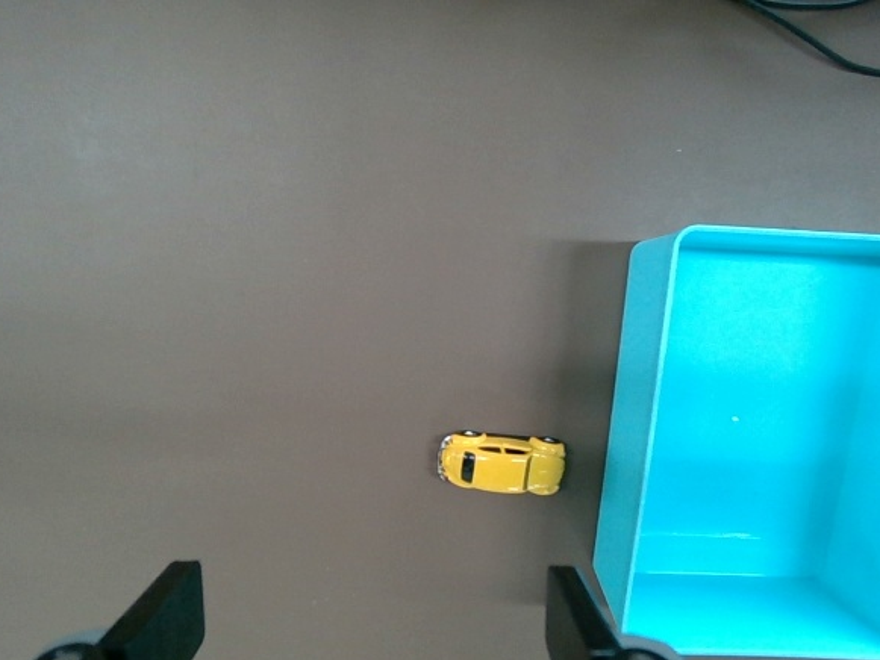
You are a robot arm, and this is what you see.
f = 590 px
fingertip-to-yellow beetle car distance = 326 millimeters.
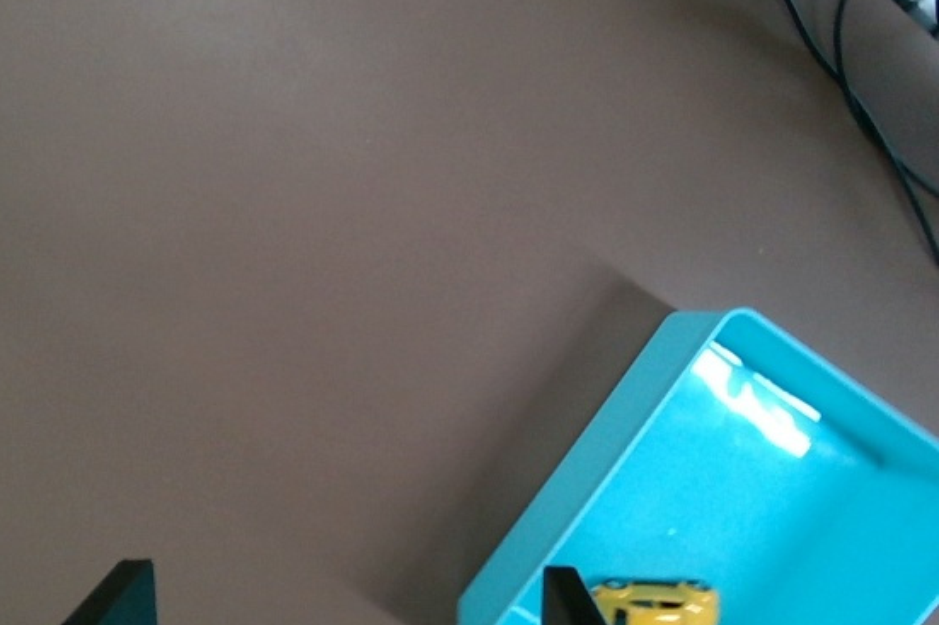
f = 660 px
fingertip-to-yellow beetle car distance = 436 millimeters.
